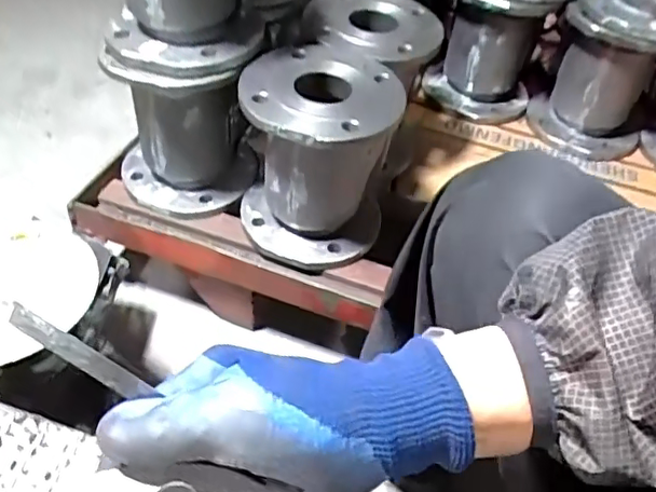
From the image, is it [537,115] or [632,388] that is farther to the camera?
[537,115]

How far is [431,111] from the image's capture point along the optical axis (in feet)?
3.38

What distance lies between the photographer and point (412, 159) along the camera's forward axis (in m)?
1.05

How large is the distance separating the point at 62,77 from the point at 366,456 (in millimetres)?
1115

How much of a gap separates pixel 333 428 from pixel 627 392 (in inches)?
4.98

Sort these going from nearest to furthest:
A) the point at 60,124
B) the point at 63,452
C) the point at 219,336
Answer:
the point at 63,452 → the point at 219,336 → the point at 60,124

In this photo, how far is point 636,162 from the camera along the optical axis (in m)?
0.97

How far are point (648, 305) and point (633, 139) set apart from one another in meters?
0.84

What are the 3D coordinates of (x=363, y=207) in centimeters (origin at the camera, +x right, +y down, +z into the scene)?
(4.4, -4.8, 78.6)

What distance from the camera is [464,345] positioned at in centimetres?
27.6

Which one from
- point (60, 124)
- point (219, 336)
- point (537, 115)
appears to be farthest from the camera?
point (60, 124)

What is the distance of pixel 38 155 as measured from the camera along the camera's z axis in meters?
1.04

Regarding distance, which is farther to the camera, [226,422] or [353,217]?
[353,217]

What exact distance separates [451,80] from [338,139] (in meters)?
0.51

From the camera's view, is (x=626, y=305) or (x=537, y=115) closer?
(x=626, y=305)

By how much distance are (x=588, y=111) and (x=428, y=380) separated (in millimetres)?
822

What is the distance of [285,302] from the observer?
748 mm

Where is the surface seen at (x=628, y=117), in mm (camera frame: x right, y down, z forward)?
(470, -202, 976)

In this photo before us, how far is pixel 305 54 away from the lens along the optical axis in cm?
71.2

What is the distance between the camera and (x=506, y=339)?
277 millimetres

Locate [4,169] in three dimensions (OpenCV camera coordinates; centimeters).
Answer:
(-51.2, -12.1, 98.9)

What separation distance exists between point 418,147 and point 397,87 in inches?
11.91

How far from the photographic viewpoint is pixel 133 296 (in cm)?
85.6
